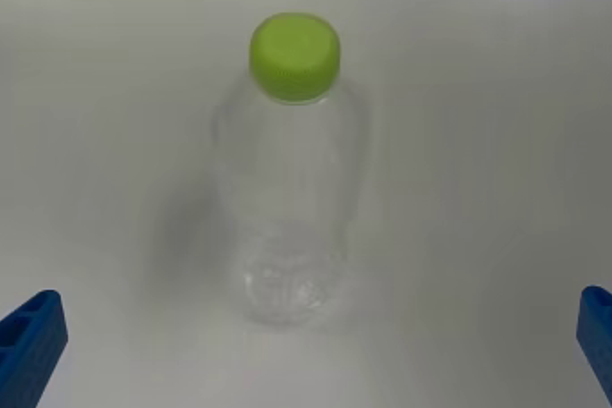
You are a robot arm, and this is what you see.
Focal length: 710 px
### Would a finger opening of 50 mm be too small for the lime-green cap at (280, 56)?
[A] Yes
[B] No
B

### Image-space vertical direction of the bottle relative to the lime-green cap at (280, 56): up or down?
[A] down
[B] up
A

